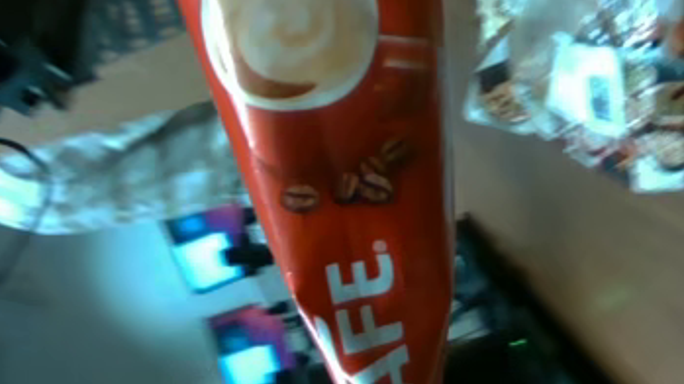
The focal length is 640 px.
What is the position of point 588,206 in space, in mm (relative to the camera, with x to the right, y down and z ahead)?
(144, 9, 357)

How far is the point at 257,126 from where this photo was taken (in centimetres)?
6.9

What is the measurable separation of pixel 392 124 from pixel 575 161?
31.5 cm

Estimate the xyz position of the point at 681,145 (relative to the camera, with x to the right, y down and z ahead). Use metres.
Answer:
(0.137, -0.019, 0.245)

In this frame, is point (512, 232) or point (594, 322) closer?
point (594, 322)

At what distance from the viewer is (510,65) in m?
0.334

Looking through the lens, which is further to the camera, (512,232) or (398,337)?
(512,232)

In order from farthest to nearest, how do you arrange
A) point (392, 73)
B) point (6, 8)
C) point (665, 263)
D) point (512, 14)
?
1. point (512, 14)
2. point (665, 263)
3. point (6, 8)
4. point (392, 73)

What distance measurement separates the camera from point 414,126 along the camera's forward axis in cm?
7.0

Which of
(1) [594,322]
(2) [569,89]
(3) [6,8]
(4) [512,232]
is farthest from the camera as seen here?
(4) [512,232]

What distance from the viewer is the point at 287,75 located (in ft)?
0.220

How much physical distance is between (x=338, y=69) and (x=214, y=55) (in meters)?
0.013

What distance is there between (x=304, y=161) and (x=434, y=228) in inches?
0.68

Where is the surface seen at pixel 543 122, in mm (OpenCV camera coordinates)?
(103, -35, 317)

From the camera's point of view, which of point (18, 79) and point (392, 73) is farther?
point (18, 79)

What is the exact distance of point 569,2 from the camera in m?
0.271

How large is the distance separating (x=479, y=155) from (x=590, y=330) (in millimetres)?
158

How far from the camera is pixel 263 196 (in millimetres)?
72

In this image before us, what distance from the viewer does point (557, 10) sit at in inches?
11.06

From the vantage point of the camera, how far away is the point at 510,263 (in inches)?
19.70

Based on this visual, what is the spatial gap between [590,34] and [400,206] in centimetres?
22.2

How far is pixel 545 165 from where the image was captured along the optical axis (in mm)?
392
